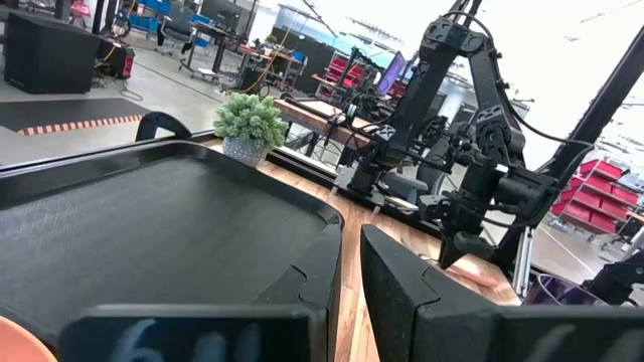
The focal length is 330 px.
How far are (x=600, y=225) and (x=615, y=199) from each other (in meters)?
0.342

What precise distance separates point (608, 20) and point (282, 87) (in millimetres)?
3910

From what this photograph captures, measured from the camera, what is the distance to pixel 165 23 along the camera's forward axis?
4.991m

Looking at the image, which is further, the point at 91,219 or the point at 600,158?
the point at 600,158

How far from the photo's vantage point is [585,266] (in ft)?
10.838

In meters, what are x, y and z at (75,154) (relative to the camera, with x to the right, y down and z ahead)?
(-0.328, -0.039, 0.426)

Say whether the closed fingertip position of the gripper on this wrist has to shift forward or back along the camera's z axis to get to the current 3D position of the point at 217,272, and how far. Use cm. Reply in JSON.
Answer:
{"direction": "forward", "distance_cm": 25.1}

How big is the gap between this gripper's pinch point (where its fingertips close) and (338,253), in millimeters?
27

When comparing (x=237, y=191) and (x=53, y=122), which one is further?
(x=53, y=122)

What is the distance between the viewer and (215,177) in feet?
1.897

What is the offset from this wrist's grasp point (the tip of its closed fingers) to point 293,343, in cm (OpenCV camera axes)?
(-1.4, -0.1, -7.3)

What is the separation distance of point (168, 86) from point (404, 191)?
3.745 meters

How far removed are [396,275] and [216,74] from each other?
5.541 m

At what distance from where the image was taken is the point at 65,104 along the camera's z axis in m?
2.814

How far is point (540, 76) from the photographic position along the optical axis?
150.93 inches

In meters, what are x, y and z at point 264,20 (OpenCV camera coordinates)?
(-0.889, -2.417, 4.788)

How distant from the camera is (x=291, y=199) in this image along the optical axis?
604mm

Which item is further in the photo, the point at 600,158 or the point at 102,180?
the point at 600,158

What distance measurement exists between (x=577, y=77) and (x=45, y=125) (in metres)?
5.113

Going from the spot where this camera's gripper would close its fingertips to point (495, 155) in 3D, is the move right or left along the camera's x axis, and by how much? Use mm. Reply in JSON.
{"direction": "right", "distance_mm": 263}

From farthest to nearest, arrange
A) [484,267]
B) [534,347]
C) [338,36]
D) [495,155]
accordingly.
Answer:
[338,36] → [484,267] → [495,155] → [534,347]

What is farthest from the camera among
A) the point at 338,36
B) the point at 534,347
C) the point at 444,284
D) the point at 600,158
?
the point at 338,36

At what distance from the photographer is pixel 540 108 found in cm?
382.3

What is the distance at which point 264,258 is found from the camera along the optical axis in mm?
415

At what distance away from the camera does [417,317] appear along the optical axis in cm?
6.0

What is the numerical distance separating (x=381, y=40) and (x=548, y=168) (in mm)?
4193

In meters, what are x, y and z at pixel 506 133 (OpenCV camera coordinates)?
(0.290, -0.081, 0.515)
